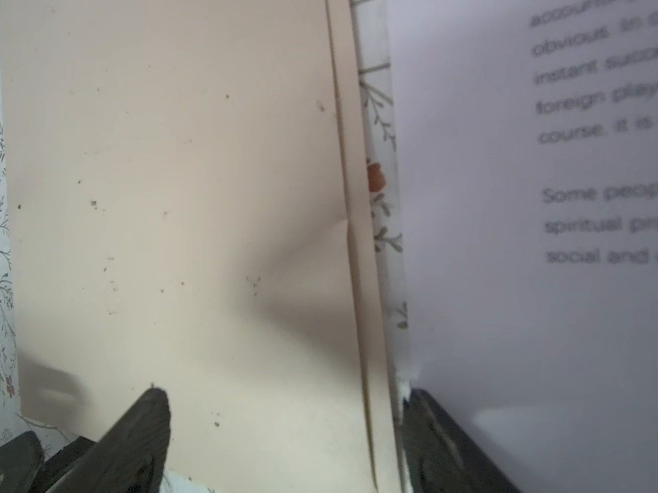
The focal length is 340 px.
From the wrist camera view, is the sheet at (584, 36) on the gripper's left side?
Nope.

gripper cam: up or down to line up with the sheet at (584, 36)?
Up.

Along the line the hand is pointing, how far ahead of the fingertips does the sheet at (584, 36) lie in inches?
0.8 in.

